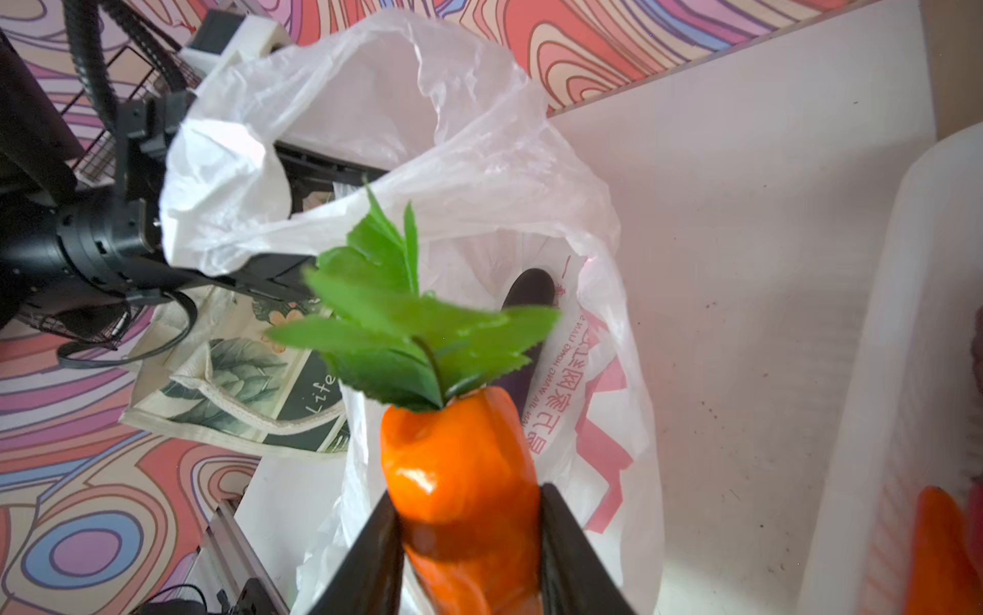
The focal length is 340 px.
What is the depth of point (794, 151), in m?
0.299
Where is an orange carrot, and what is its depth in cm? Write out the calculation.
Position in the image: (458, 470)
Edge pixels: (401, 522), (538, 494)
Size in the image = √((538 − 401)² + (522 − 494)²) = 140 px
True size ≈ 3.2 cm
Depth = focal length × true size ÷ size in the image = 340 × 3.2 ÷ 140 = 7.8 cm
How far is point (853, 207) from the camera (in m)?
0.256
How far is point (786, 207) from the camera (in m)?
0.283
